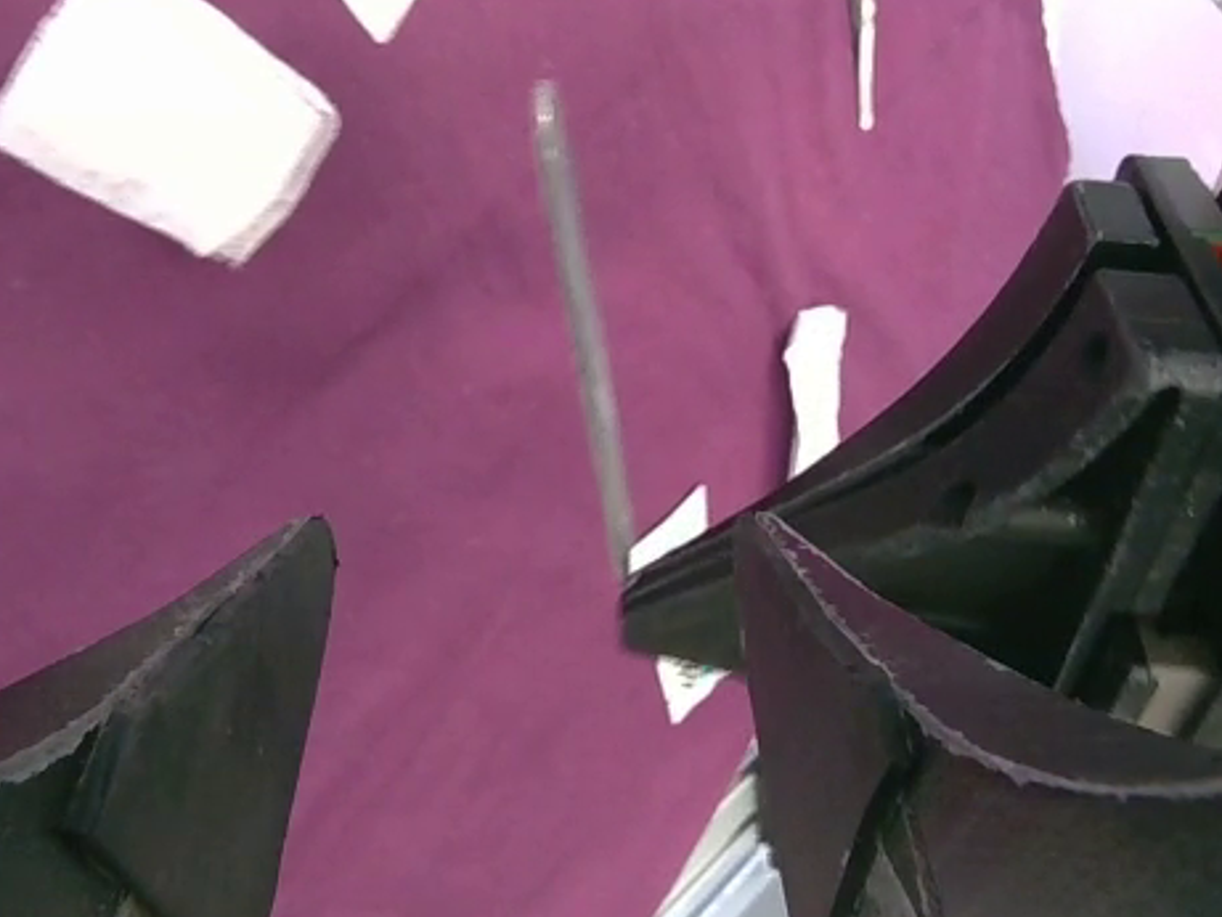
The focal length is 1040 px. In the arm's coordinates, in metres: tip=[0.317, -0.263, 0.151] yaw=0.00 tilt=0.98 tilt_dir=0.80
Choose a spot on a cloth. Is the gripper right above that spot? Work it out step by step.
Cloth: at (11, 420)
Going straight down, the gripper lands at: (129, 375)
Error right in the picture ≈ -0.026 m
Error up in the picture ≈ -0.005 m
Picture right, in the arm's axes = (cos(yaw), sin(yaw)) = (cos(0.00), sin(0.00)) = (1.000, 0.000)
Picture up, in the arm's axes = (-sin(yaw), cos(yaw)) = (0.000, 1.000)
Move = error right × picture right + error up × picture up = -0.026 × (1.000, 0.000) + (-0.005) × (0.000, 1.000) = (-0.026, -0.005) m
New position = tip + move = (0.317, -0.263) + (-0.026, -0.005) = (0.291, -0.268) m
Distance to move = √((-0.026)² + (-0.005)²) = 0.026 m
Lined up (within 0.02 m)? 0.026 ≥ 0.02, so no
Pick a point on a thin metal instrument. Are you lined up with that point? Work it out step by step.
Thin metal instrument: at (560, 189)
Going straight down, the gripper lands at: (129, 375)
Error right in the picture ≈ 0.142 m
Error up in the picture ≈ 0.039 m
Picture right, in the arm's axes = (cos(yaw), sin(yaw)) = (cos(0.00), sin(0.00)) = (1.000, 0.000)
Picture up, in the arm's axes = (-sin(yaw), cos(yaw)) = (0.000, 1.000)
Move = error right × picture right + error up × picture up = 0.142 × (1.000, 0.000) + 0.039 × (0.000, 1.000) = (0.142, 0.039) m
New position = tip + move = (0.317, -0.263) + (0.142, 0.039) = (0.459, -0.224) m
Distance to move = √(0.142² + 0.039²) = 0.147 m
Lined up (within 0.02 m)? 0.147 ≥ 0.02, so no
